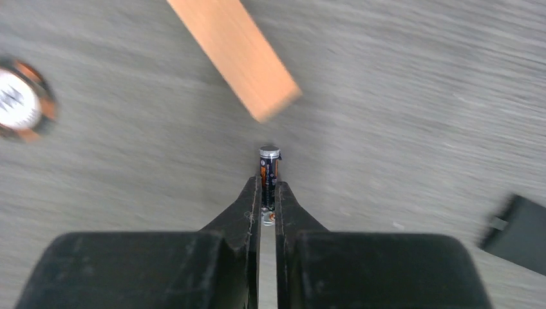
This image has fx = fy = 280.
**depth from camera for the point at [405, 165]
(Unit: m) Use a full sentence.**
In this image, the depth of the point at [405, 165] is roughly 0.154 metres.

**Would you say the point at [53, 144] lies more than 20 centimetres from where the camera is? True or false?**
False.

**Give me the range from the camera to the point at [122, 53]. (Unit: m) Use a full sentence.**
From the viewpoint of this photo, the point at [122, 53] is 0.133 metres away.

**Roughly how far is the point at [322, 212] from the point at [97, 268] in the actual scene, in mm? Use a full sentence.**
The Euclidean distance from the point at [322, 212] to the point at [97, 268] measures 138 millimetres.

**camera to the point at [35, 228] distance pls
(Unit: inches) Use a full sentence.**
Relative to the camera, the point at [35, 228] sits at a depth of 6.1 inches.

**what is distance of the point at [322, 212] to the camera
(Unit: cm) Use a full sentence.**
The camera is separated from the point at [322, 212] by 16.0 centimetres.

